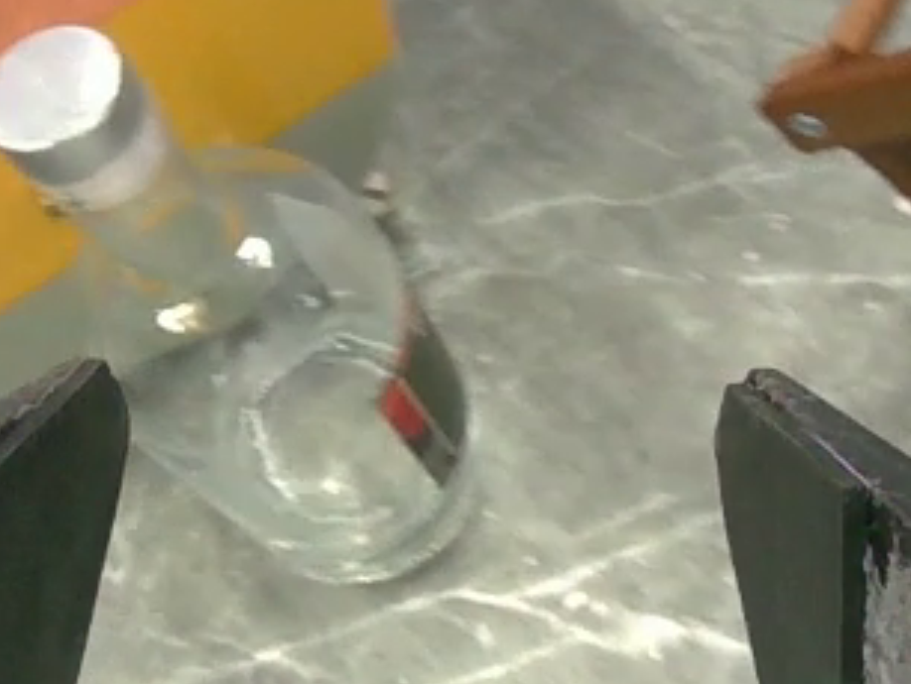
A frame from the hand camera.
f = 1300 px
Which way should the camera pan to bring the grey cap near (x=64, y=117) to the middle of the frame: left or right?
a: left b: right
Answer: a
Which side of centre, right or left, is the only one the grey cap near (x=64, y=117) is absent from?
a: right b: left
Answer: a
